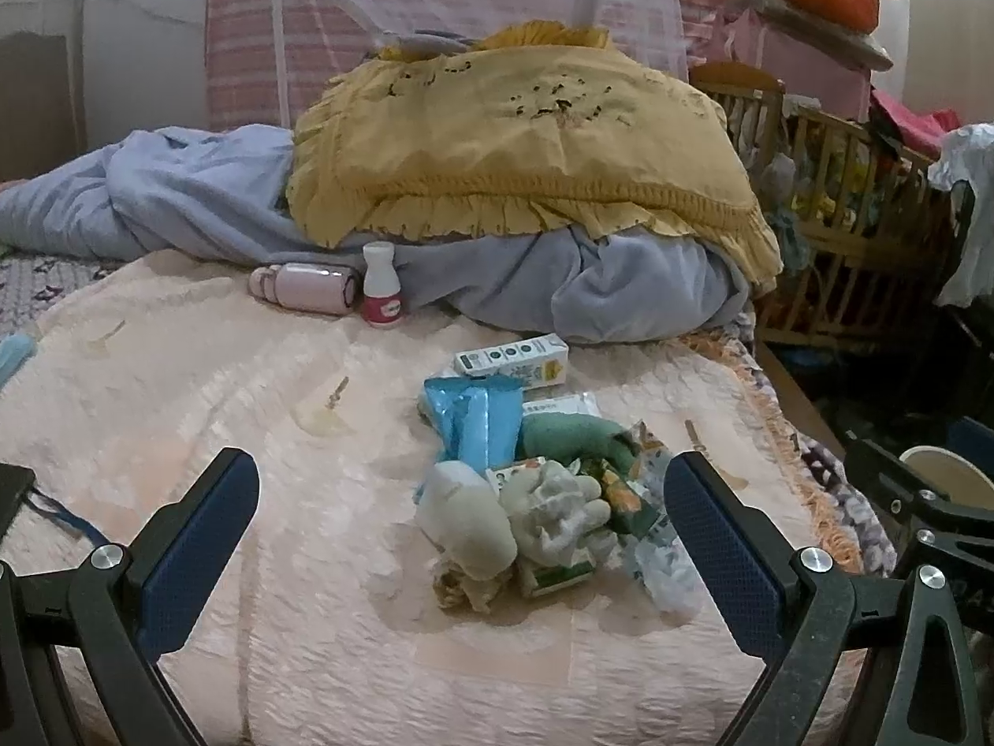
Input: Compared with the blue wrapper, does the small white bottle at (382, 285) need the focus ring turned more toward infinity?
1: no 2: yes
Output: 2: yes
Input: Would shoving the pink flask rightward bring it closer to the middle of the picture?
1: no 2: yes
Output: 2: yes
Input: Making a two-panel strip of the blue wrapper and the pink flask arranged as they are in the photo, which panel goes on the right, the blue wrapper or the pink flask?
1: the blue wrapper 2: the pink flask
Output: 1: the blue wrapper
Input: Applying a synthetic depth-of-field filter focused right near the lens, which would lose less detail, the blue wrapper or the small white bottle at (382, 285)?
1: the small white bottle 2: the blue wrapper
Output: 2: the blue wrapper
